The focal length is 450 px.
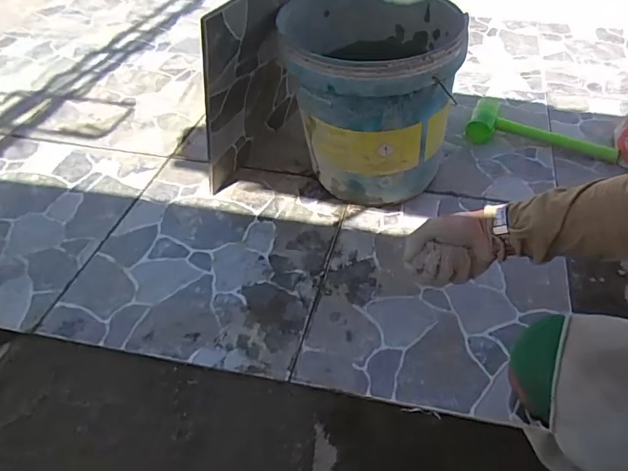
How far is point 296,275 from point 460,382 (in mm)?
310

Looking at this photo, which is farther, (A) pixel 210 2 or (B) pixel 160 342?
(A) pixel 210 2

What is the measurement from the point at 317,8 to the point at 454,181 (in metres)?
0.42

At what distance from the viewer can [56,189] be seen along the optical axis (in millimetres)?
974

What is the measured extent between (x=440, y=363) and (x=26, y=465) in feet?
1.76

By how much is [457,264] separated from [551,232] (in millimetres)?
122

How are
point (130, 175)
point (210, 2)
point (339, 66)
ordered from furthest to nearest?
1. point (210, 2)
2. point (130, 175)
3. point (339, 66)

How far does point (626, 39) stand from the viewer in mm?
1119

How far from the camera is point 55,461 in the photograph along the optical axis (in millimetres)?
667

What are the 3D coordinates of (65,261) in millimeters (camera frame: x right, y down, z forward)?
(-412, 36, 867)

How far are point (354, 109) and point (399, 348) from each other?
36.3cm

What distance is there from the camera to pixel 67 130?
1.09 meters

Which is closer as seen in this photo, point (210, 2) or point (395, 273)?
point (395, 273)

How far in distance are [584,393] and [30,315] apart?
2.579 feet

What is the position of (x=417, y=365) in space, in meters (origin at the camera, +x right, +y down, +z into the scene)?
(0.154, 0.185, 0.667)

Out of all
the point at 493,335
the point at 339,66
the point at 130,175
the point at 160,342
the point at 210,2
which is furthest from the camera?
the point at 210,2

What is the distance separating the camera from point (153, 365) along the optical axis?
0.73m

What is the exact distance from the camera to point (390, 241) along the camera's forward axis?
81.3 cm

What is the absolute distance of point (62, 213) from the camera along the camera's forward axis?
93.5 centimetres

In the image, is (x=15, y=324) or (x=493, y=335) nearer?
(x=493, y=335)

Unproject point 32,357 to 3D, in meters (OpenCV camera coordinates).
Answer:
(-0.396, 0.169, 0.767)

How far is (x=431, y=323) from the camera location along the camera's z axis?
70.4cm

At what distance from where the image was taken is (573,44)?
3.662ft
